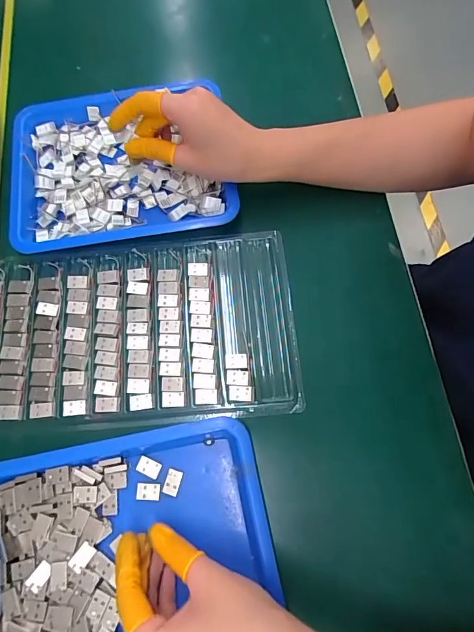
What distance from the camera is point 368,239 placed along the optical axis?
38.3cm

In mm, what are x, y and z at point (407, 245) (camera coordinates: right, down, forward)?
(496, -210, 1189)

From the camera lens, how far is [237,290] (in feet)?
1.197

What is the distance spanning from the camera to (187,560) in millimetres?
266

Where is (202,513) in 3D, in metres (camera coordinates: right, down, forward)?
(-0.028, 0.151, 0.318)

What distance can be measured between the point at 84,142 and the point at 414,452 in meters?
0.430

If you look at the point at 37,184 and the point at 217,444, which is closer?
the point at 217,444

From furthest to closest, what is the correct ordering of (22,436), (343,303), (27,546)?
(343,303) > (22,436) > (27,546)

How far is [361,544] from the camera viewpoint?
0.335 m

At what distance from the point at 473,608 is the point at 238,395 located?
0.212m

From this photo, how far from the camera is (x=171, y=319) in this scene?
0.356 m

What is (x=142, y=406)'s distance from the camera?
1.103 ft

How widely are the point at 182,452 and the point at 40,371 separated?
0.464 ft

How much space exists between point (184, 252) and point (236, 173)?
8.6cm

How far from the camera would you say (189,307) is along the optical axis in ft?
1.174

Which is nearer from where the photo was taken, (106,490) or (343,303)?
(106,490)

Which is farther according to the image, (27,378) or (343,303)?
(343,303)

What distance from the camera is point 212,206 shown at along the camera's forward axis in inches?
14.83

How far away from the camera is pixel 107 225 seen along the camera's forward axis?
0.375 meters

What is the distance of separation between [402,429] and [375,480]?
0.049m

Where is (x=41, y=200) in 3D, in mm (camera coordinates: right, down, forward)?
(-199, -119, 392)

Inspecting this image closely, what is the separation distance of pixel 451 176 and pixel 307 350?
20.9 cm

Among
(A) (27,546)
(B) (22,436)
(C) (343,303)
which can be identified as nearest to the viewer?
(A) (27,546)
